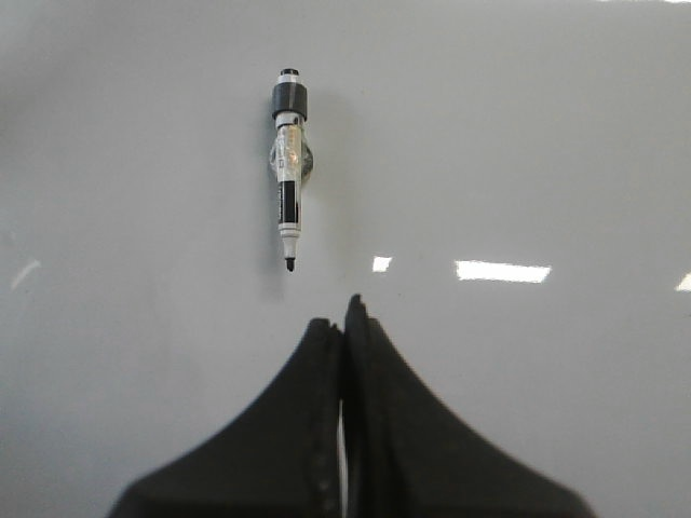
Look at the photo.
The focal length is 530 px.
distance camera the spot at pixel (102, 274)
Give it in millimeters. The depth is 369 millimeters.
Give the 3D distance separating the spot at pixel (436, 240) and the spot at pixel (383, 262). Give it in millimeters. Close to 41 millimeters.
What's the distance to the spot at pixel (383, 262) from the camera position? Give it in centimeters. 37.4 centimeters or so.
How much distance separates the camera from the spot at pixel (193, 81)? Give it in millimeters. Maybe 392 millimeters.
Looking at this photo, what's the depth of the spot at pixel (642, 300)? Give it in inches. It's 14.5 inches away.
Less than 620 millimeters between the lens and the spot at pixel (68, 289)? Yes
